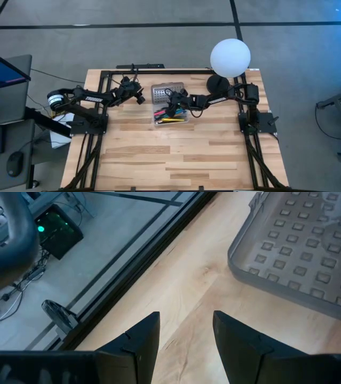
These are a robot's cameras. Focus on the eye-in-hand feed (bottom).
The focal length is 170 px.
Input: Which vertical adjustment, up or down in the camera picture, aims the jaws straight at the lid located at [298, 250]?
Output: Up.
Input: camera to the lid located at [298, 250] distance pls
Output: 168 mm.
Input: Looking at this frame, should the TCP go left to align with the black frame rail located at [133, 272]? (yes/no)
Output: Yes.
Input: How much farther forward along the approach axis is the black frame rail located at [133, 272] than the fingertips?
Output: 126 mm.
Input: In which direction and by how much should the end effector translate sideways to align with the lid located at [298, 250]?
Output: 114 mm right.
